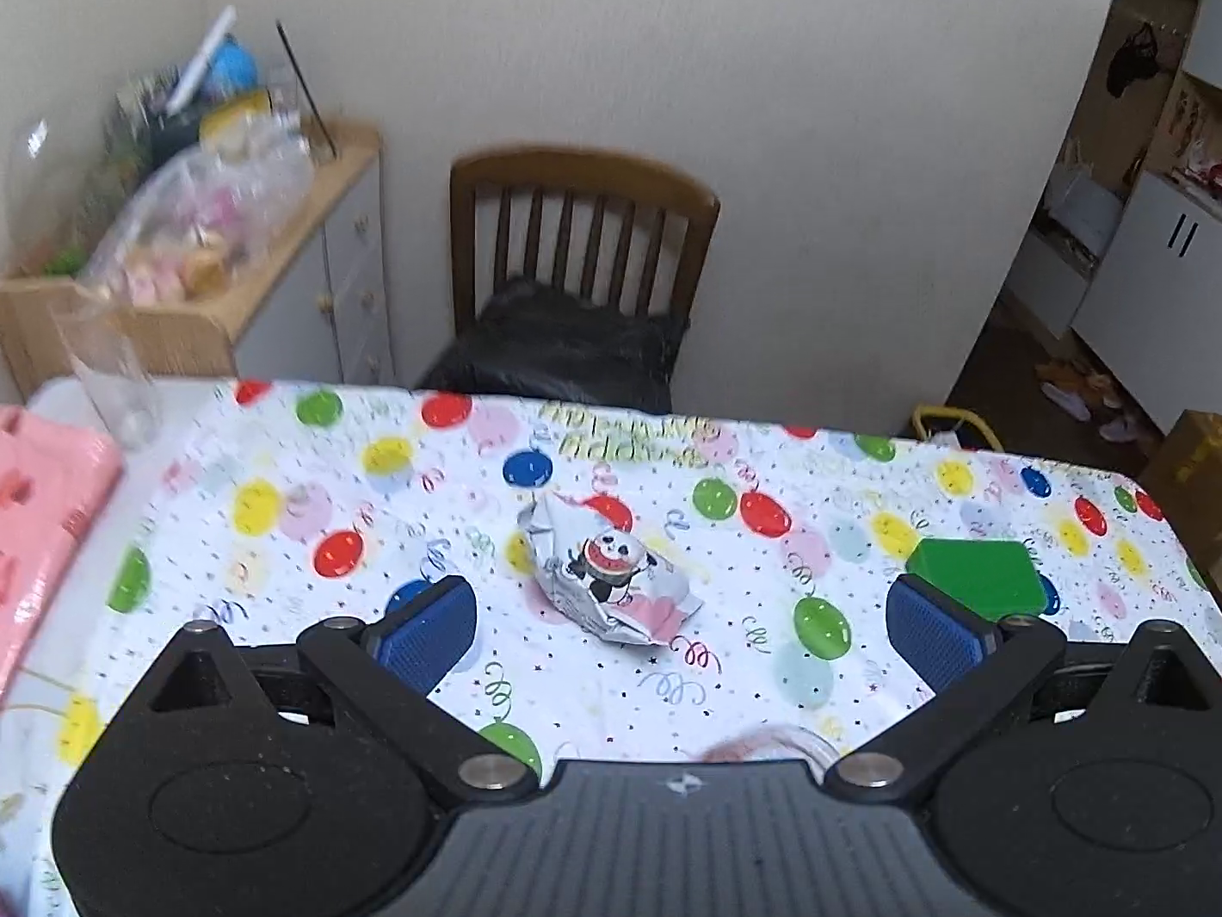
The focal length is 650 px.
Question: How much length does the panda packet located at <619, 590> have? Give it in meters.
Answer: 0.115

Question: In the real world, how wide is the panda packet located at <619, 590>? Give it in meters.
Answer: 0.065

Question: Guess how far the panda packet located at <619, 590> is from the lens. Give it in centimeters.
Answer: 37.0

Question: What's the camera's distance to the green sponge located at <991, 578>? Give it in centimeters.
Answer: 42.9

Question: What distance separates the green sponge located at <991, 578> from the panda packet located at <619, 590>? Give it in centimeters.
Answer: 27.2

